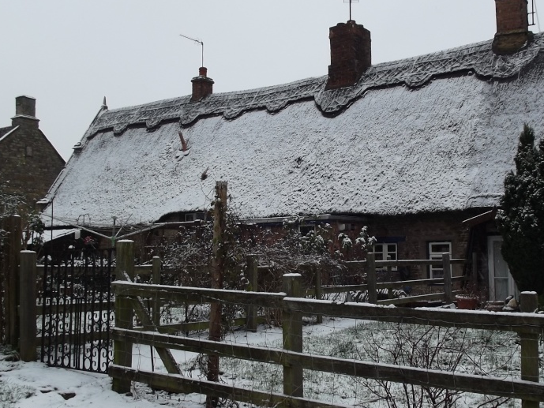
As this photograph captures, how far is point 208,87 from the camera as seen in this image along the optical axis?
28.3 m

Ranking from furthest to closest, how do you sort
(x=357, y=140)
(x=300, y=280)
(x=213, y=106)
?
(x=213, y=106), (x=357, y=140), (x=300, y=280)

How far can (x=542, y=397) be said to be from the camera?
377 centimetres

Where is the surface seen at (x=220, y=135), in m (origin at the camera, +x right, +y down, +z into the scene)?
(-2.10, -2.85, 24.50)

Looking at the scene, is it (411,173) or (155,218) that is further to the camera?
(155,218)

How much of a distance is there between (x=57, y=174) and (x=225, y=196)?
29.8m

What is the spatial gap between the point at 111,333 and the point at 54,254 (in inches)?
63.9

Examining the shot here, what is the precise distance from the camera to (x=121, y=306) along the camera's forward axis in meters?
6.60

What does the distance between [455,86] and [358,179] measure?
4.82 meters

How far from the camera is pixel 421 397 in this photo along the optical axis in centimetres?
454

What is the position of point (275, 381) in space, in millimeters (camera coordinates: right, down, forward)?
(45, 1903, 6222)

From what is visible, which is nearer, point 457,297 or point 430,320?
point 430,320

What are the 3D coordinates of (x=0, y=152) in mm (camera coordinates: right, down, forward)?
(-14143, -2672, 31859)

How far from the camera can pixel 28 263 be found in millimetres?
8066

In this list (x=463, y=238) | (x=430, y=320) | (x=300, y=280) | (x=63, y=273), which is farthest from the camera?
(x=463, y=238)

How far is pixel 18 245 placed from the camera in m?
8.41

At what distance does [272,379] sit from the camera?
580cm

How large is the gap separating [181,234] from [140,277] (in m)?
3.32

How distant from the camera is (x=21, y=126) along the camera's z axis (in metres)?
33.0

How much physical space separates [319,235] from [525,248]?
189 inches

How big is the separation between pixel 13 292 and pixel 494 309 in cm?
922

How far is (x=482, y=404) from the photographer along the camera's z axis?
4.34 m

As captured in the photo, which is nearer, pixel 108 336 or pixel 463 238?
pixel 108 336
